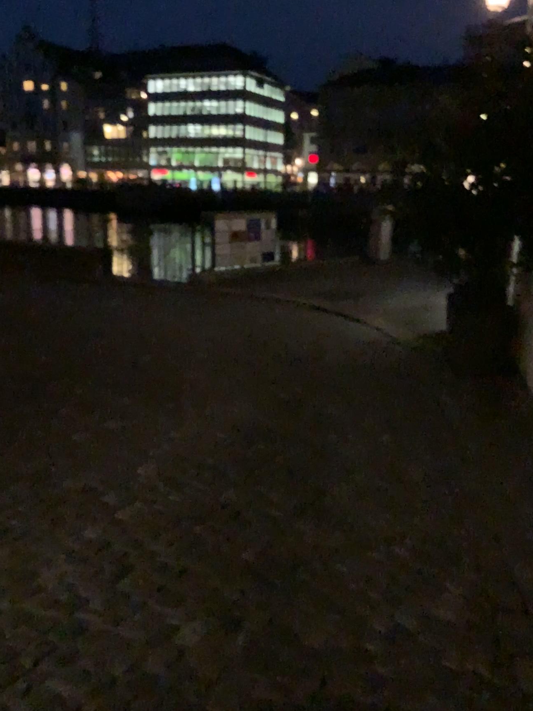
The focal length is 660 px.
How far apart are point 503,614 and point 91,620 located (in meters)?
1.34

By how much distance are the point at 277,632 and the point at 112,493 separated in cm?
120

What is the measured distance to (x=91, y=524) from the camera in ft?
8.89

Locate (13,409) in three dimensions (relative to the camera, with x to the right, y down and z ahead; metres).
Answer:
(-1.55, 0.33, 4.09)

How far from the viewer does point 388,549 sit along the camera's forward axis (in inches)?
102

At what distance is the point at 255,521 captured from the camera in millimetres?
2783

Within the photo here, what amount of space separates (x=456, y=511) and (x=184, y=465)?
1323mm

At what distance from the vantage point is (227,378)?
4.87m

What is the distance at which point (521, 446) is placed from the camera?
11.8 feet

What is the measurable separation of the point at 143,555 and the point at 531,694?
4.48 ft

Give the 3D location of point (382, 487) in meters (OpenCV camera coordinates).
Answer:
(0.55, 0.63, 3.15)

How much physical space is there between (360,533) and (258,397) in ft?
6.08

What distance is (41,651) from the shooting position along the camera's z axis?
196 centimetres

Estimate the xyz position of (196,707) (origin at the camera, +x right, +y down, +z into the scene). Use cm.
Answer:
(-19, 93, 178)

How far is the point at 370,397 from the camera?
4.52 meters

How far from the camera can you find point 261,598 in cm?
224

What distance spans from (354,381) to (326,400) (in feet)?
1.74

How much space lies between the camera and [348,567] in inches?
96.3
